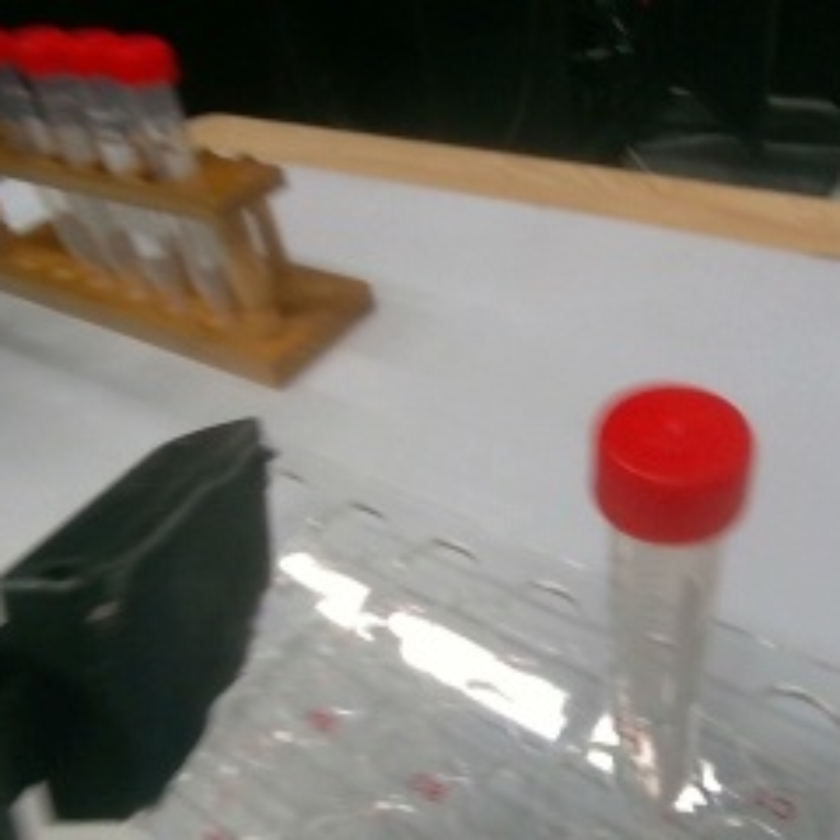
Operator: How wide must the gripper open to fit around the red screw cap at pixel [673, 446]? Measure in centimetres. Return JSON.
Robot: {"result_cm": 1.9}
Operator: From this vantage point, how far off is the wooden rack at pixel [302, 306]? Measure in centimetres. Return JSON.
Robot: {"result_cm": 34.4}
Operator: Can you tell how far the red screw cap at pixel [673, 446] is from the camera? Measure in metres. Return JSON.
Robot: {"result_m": 0.095}
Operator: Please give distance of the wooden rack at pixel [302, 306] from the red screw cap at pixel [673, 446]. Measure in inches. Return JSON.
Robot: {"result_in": 11.0}
